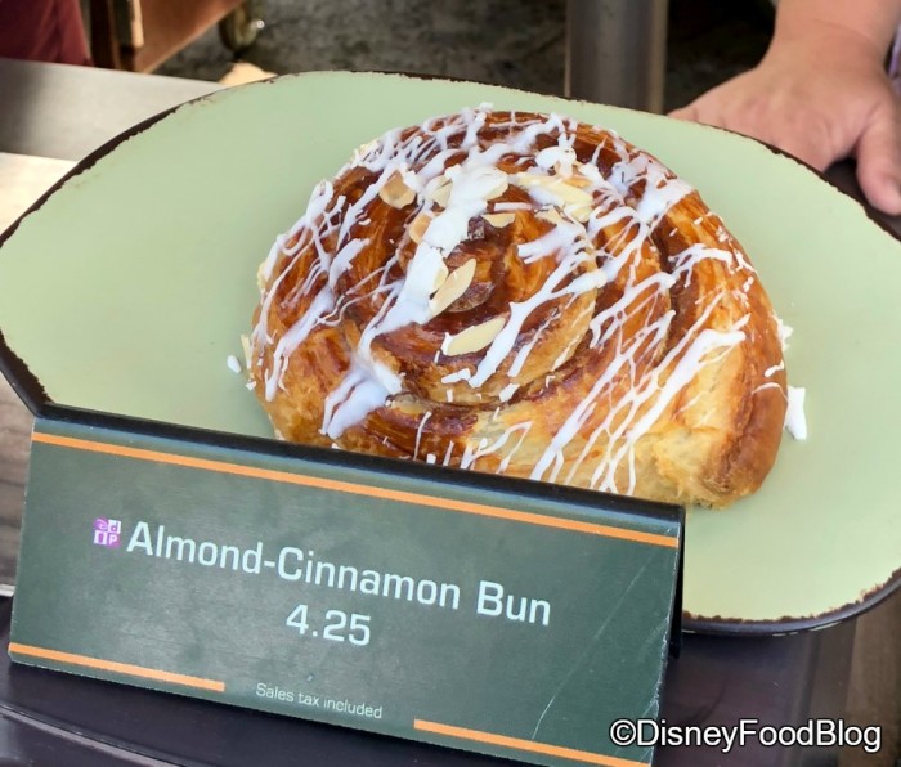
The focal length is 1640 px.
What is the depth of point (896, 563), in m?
0.385
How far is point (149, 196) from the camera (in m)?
0.489
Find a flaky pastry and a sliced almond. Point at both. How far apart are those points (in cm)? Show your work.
Flaky pastry: pixel (523, 315), depth ~ 39.2 cm
Sliced almond: pixel (474, 337), depth ~ 39.0 cm
Gap across the image ~ 1.3 cm
Depth gap = 39.2 - 39.0 = 0.2 cm
Straight-line distance = sqrt(gap across the image**2 + depth gap**2) = sqrt(1.3**2 + 0.2**2) = 1.3 cm
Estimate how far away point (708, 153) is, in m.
0.509
